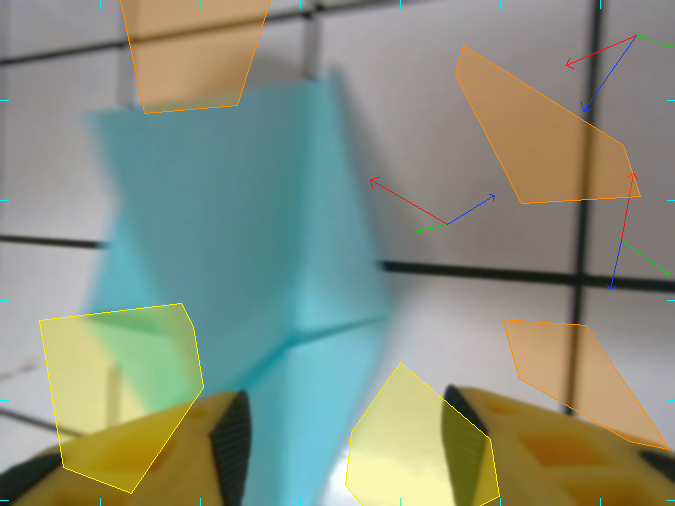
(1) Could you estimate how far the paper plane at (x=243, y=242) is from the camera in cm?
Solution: 15.1
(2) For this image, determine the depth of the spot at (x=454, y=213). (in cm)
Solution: 14.7
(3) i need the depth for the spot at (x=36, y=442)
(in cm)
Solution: 22.9
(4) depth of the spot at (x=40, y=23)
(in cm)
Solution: 22.4
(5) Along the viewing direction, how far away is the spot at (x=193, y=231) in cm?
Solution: 13.8
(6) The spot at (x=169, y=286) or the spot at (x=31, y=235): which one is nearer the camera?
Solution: spot at (x=169, y=286)
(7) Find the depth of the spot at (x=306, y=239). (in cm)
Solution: 16.8
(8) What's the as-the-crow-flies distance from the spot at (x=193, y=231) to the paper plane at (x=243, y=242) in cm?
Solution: 1.9
